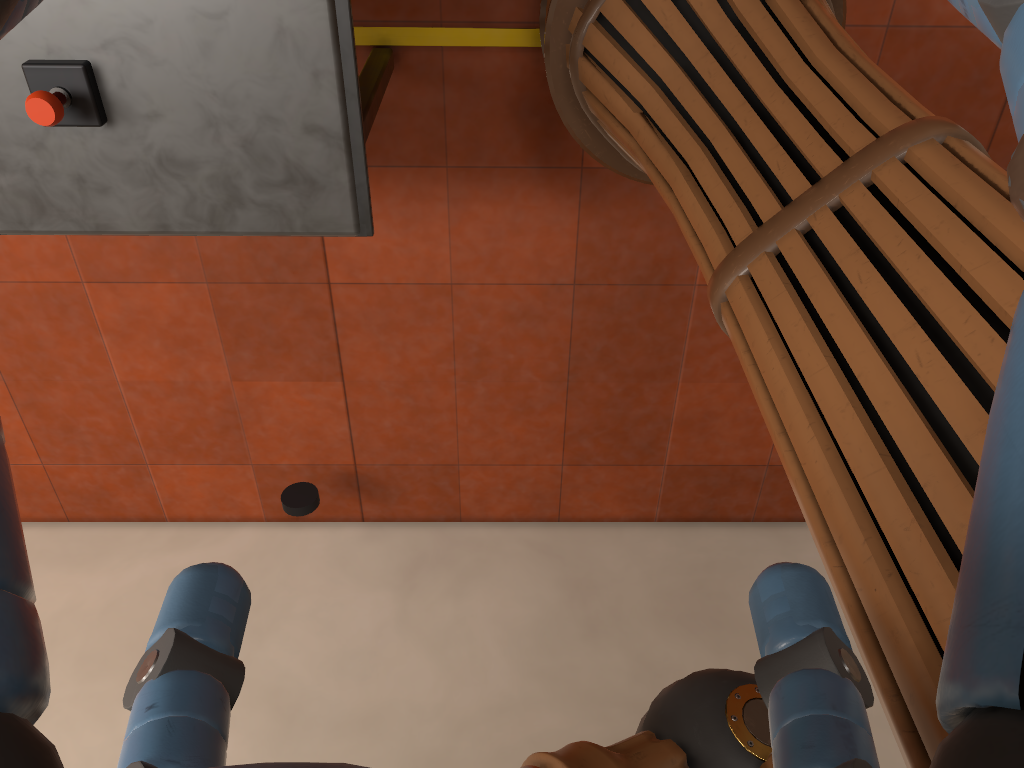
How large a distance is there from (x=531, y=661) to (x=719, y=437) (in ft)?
3.00

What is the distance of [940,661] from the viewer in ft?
1.93

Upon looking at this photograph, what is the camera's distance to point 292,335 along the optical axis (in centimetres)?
232.7

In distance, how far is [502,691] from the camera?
2279 mm

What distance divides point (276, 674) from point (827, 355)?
1.98 meters

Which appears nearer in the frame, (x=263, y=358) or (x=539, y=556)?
(x=263, y=358)

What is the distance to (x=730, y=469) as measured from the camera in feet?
8.73

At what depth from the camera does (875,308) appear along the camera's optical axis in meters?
0.83

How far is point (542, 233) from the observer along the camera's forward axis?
7.023 ft

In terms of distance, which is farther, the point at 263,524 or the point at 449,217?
the point at 263,524

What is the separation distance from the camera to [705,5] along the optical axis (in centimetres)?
139.4

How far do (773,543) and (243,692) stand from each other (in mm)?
1748

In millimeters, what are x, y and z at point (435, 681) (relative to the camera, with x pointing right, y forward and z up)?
(-220, 2302, -854)

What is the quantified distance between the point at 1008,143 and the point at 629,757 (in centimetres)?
209.4

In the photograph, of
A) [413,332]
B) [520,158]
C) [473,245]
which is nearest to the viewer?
[520,158]

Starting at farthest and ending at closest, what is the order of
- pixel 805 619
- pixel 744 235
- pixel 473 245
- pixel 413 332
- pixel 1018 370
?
pixel 413 332 > pixel 473 245 > pixel 744 235 > pixel 805 619 > pixel 1018 370

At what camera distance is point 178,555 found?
2.67 meters

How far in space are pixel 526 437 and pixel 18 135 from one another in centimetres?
169.8

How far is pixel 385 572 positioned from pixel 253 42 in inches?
74.24

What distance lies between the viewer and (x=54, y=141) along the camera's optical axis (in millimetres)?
1143

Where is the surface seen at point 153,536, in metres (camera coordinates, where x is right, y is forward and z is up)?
(-1.221, 2.731, -0.520)

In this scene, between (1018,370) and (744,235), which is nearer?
(1018,370)

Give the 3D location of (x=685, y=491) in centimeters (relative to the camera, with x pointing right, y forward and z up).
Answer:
(58.9, 272.1, -36.5)
